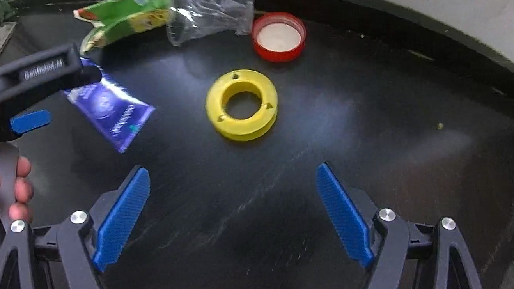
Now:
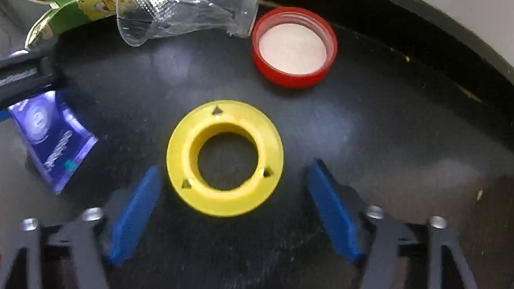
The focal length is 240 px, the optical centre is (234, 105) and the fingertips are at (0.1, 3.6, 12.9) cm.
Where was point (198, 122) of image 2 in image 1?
[224, 83]
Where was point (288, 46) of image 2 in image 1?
[276, 37]
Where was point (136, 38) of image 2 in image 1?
[179, 38]
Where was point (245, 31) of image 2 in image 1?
[247, 30]
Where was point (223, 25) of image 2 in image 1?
[233, 28]
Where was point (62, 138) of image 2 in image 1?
[125, 111]
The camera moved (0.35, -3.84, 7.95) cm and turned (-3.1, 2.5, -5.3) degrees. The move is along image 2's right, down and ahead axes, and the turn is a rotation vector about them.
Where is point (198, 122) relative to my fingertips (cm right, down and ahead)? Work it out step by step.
Match in image 1: (224, 83)
Lens distortion: small
Corrected for the turn = (224, 83) rotated by (3.1, -2.5, 5.3) degrees = (216, 68)
Shift in y = 68 - 122 = -54 px
Pixels from centre = 68 - 105 = -37 px
Depth = (focal length * move down - pixels from centre * move ahead) / shift = (240 * (-3.84) - (-37) * 7.95) / (-54) = (-921.6 - (-294.15)) / (-54) = -627.45 / (-54) = 11.6 cm
Right of the camera = (x - centre x) * depth / focal length = (198 - 234) * 11.6 / 240 = -1.7 cm
Down from the camera = (y - centre y) * depth / focal length = (122 - 105) * 11.6 / 240 = 0.8 cm
Offset = (right, down, depth) - fingertips = (-1.7, 0.8, 11.6) - (0.1, 3.6, 12.9) = (-1.8, -2.8, -1.3) cm
Between the fingers? no
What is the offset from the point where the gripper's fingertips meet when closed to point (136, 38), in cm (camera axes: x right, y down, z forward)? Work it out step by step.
Match in image 1: (179, 38)
Lens distortion: too large to triangulate
Estimated depth ~ 11.8 cm
Right of the camera ~ -5.3 cm
Down from the camera ~ -3.6 cm
Offset = (right, down, depth) - fingertips = (-5.3, -3.6, 11.8) - (0.1, 3.6, 12.9) = (-5.4, -7.2, -1.1) cm
Between the fingers? no
